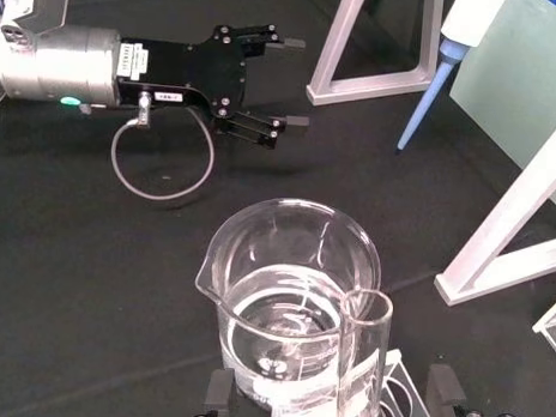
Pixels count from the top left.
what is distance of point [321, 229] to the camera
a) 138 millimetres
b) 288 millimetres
b) 288 millimetres

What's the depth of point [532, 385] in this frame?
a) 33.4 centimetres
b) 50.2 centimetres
a) 33.4 centimetres

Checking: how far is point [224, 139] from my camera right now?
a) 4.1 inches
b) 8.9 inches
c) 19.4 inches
c) 19.4 inches

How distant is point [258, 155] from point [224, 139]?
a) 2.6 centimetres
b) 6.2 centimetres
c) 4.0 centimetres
c) 4.0 centimetres

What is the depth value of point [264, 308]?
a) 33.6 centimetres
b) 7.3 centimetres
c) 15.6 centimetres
a) 33.6 centimetres

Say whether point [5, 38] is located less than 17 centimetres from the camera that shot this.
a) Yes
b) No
b) No

